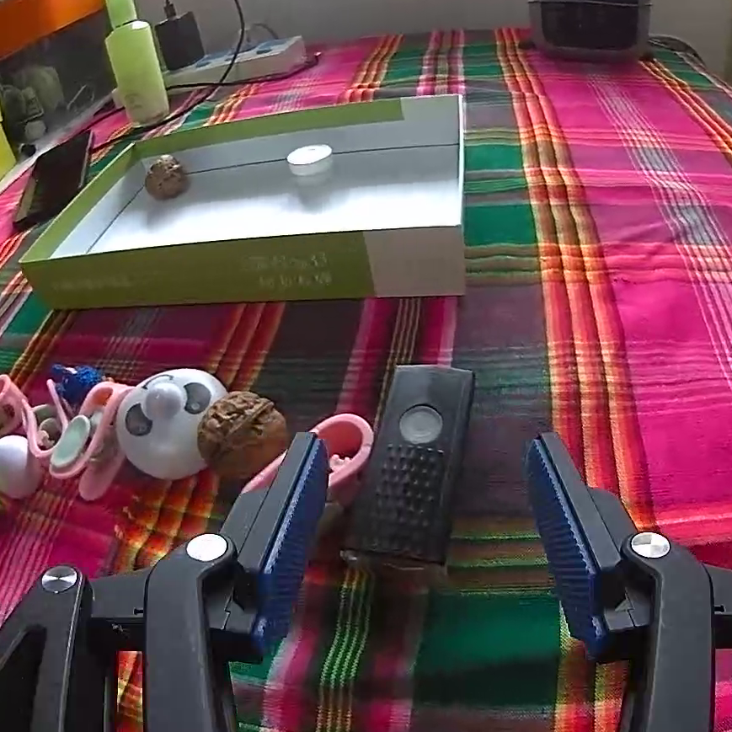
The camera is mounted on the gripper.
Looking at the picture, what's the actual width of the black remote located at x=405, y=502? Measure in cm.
2.6 cm
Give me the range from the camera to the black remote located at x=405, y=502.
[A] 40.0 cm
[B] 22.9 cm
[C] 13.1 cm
[C] 13.1 cm
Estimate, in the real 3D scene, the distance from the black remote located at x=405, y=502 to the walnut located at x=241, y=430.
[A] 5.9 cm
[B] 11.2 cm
[A] 5.9 cm
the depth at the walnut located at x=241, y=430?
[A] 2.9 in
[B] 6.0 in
[B] 6.0 in
